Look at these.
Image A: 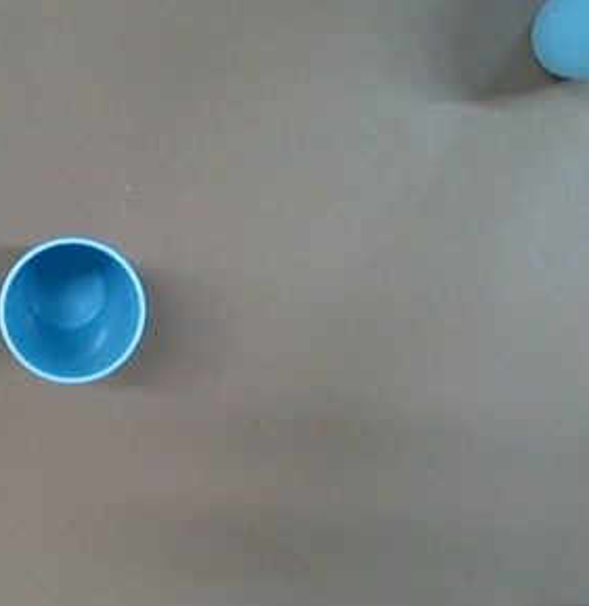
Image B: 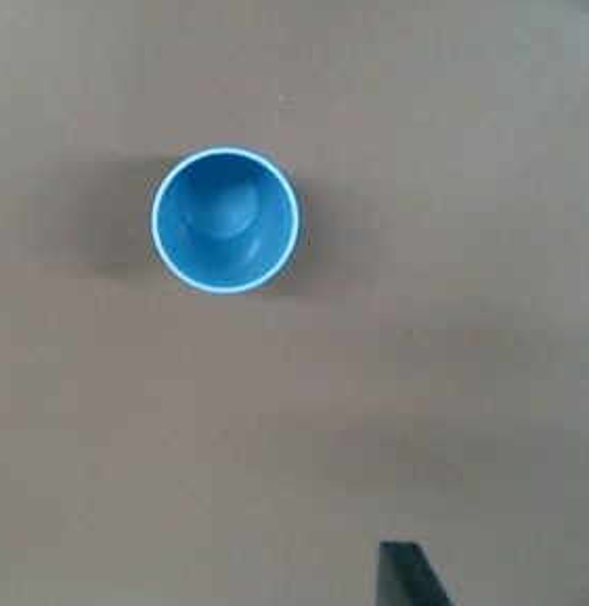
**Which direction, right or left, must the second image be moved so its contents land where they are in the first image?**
Left

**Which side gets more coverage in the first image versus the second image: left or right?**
Right

